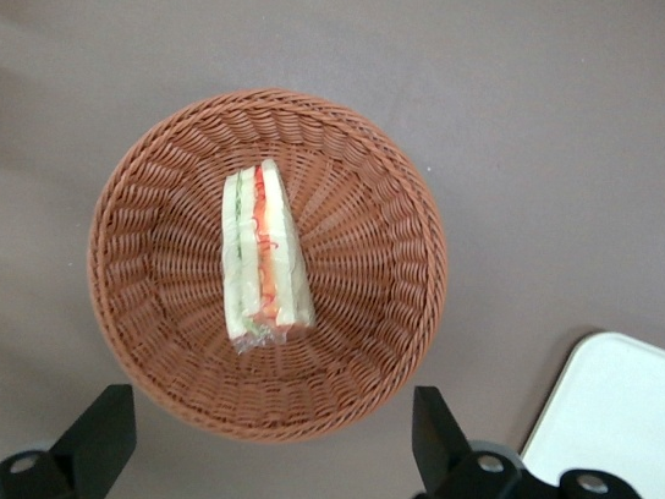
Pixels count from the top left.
Prompt: For this image, determine the depth of the spot at (413, 322). Round it.
Response: 40 cm.

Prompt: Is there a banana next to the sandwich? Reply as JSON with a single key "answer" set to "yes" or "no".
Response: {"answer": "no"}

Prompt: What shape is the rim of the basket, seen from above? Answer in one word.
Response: Round

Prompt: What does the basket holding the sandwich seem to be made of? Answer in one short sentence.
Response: It seems to be made of woven wicker.

Prompt: How far is the basket located at (371, 307) from where the picture was taken? Round it.
Response: 43 cm.

